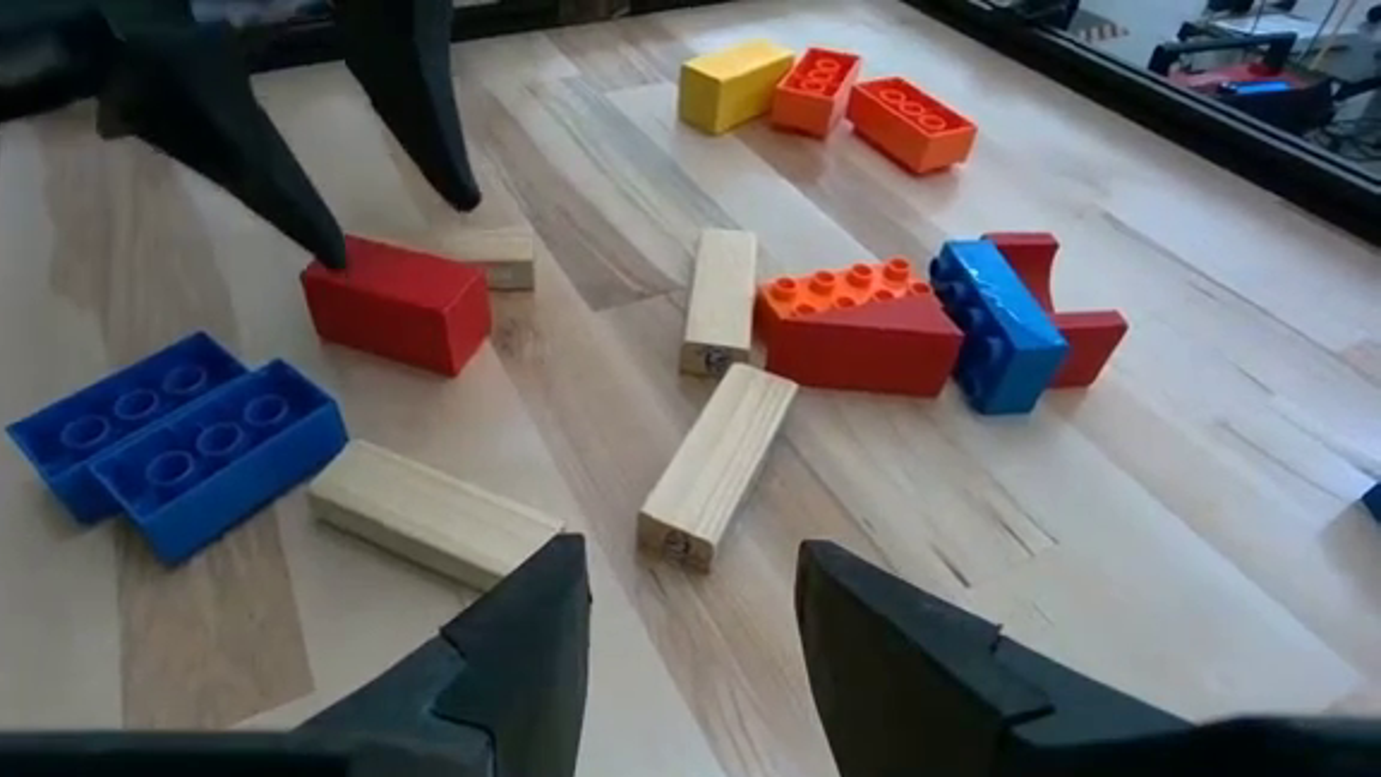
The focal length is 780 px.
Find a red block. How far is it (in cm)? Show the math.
Location: (403, 308)
Edge pixels: (302, 276), (487, 328)
Size in the image = sqrt((487 - 302)^2 + (328 - 276)^2) = 192 px
True size ≈ 6.7 cm
Distance from the camera = focal length * true size / size in the image = 780 * 6.7 / 192 = 27.2 cm
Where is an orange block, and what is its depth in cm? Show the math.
Location: (914, 130)
Edge pixels: (851, 91), (961, 159)
Size in the image = sqrt((961 - 851)^2 + (159 - 91)^2) = 129 px
True size ≈ 6.9 cm
Distance from the camera = focal length * true size / size in the image = 780 * 6.9 / 129 = 41.7 cm
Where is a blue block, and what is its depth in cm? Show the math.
Location: (207, 468)
Edge pixels: (192, 405), (260, 506)
Size in the image = sqrt((260 - 192)^2 + (506 - 405)^2) = 122 px
True size ≈ 3.8 cm
Distance from the camera = focal length * true size / size in the image = 780 * 3.8 / 122 = 24.3 cm
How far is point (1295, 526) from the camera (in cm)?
25.0
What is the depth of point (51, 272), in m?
0.32
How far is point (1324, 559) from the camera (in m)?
0.24
